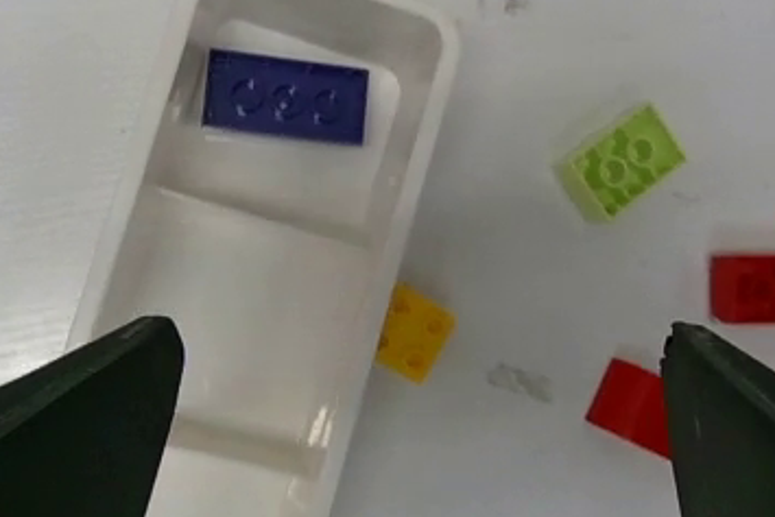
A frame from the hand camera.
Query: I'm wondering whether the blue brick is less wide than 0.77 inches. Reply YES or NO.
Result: NO.
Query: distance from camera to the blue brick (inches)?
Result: ~13 inches.
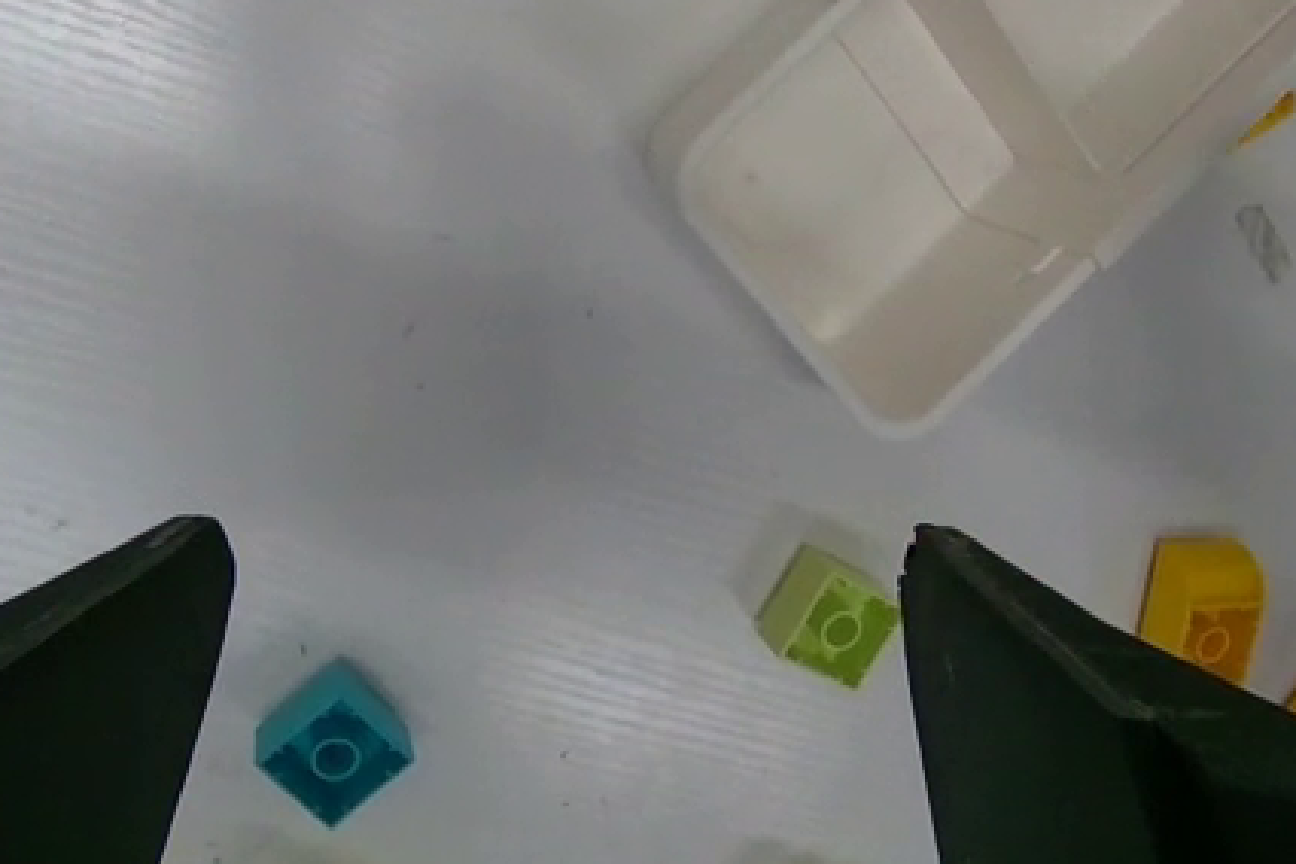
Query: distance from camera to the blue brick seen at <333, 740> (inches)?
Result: ~13 inches.
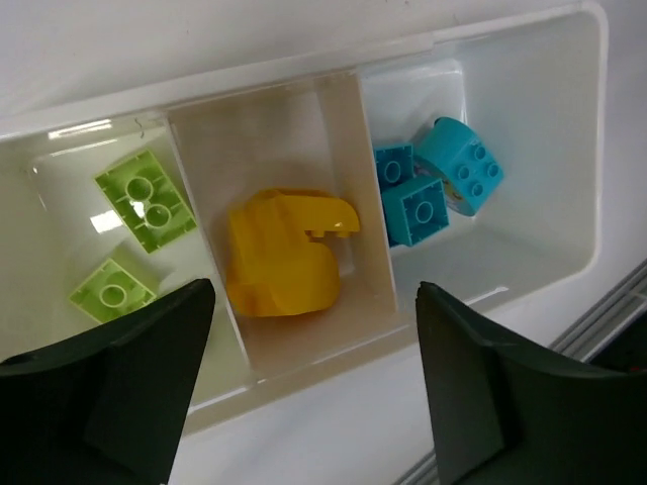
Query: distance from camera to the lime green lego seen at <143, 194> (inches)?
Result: ~8 inches.
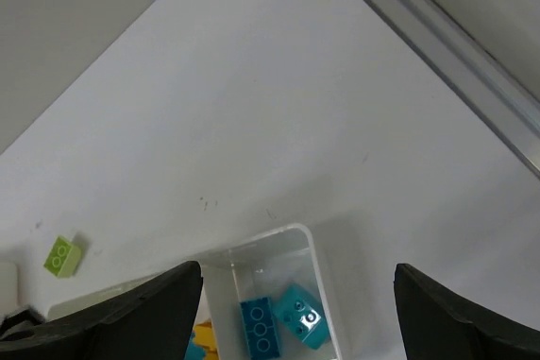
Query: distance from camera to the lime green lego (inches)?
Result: ~19 inches.
